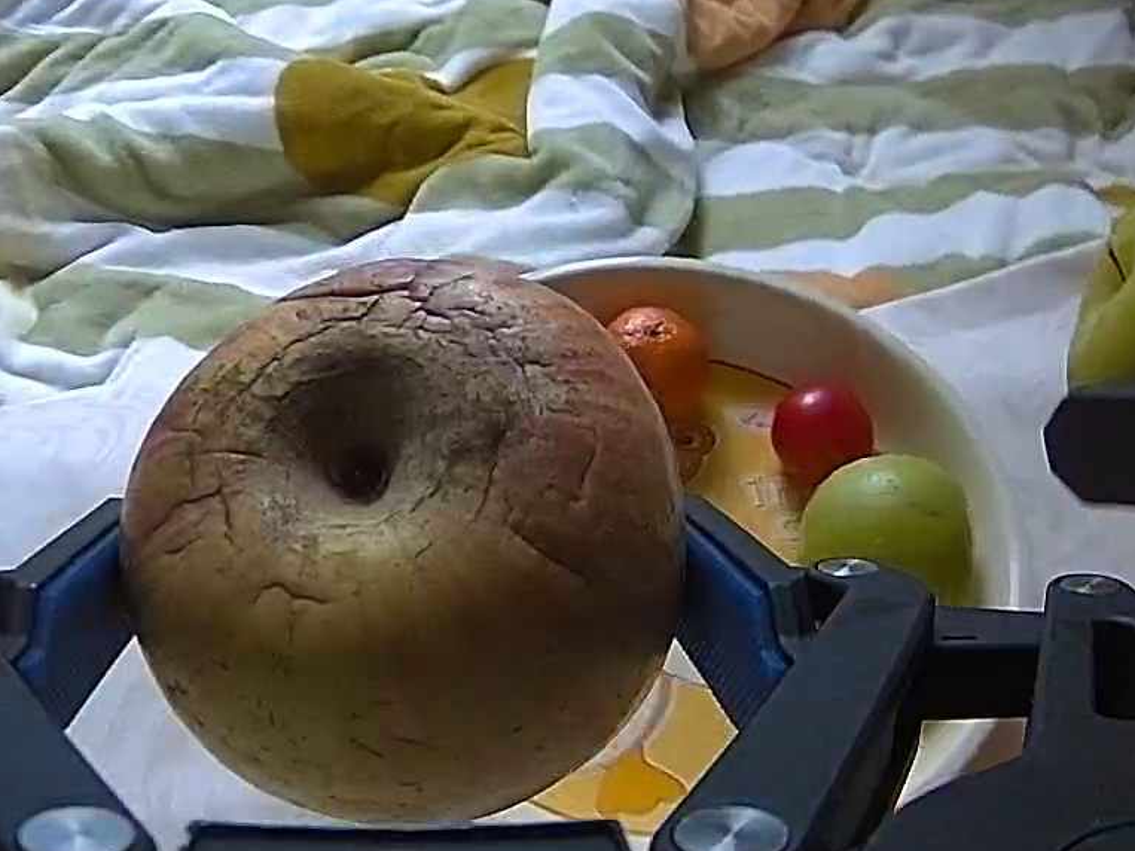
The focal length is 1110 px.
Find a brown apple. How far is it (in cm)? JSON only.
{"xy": [396, 536], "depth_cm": 9.4}
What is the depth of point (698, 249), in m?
0.663
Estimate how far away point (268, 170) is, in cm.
69.7
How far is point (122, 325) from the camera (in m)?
0.631
